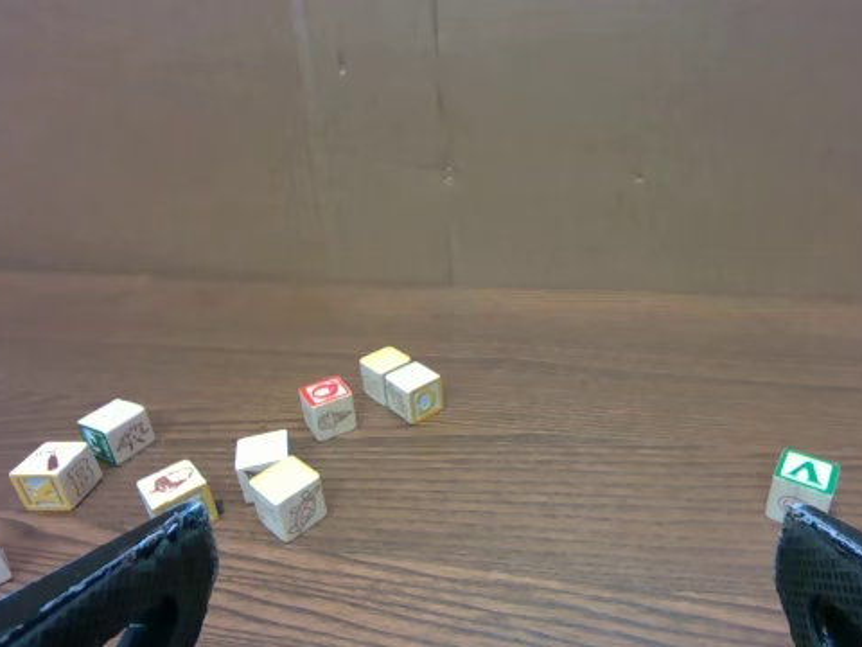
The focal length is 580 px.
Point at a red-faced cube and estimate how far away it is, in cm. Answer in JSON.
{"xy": [327, 396], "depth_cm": 40.7}
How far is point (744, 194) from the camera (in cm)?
55.4
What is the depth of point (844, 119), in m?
0.511
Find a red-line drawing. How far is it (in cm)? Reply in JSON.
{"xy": [176, 477], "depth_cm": 33.8}
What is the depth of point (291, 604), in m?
0.296
